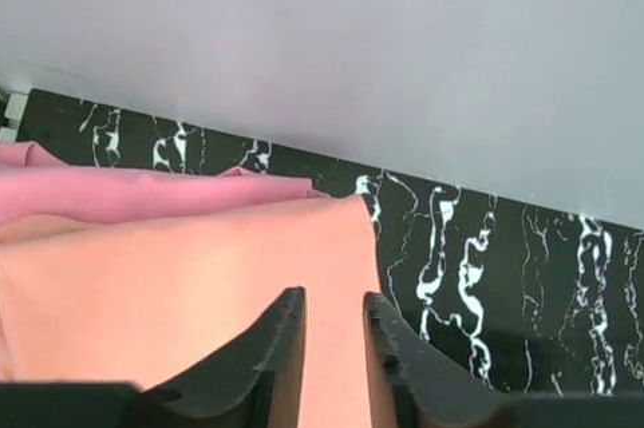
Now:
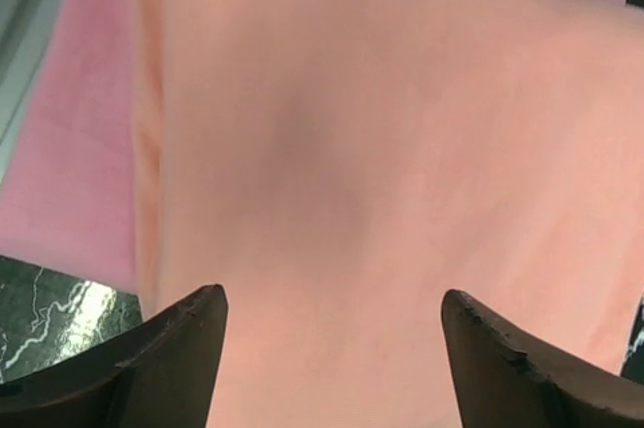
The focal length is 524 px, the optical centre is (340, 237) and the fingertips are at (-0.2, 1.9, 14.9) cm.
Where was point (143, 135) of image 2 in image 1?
[6, 373]
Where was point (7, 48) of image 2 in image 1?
out of view
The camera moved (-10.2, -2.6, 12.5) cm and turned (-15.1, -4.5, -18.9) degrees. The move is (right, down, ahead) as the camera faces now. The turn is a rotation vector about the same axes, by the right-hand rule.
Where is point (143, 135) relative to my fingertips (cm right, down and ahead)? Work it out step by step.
In image 1: (6, 373)
Lens distortion: too large to triangulate
Estimated depth ≈ 20.9 cm
Right of the camera = (x − centre x) × depth ÷ focal length = (143 − 340) × 20.9 ÷ 524 = -7.9 cm
Down from the camera = (y − centre y) × depth ÷ focal length = (135 − 237) × 20.9 ÷ 524 = -4.1 cm
From the fingertips = (right, down, depth) − fingertips = (-7.9, -4.1, 20.9) − (-0.2, 1.9, 14.9) = (-7.7, -6.0, 6.0) cm
Between the fingers? no
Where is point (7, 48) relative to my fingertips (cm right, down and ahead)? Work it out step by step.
In image 1: out of view, so can't triangulate
Estimated depth ≈ 25.9 cm
Right of the camera ≈ -16.7 cm
Down from the camera ≈ -9.5 cm
From the fingertips = (right, down, depth) − fingertips = (-16.7, -9.5, 25.9) − (-0.2, 1.9, 14.9) = (-16.5, -11.4, 11.0) cm
Between the fingers? no
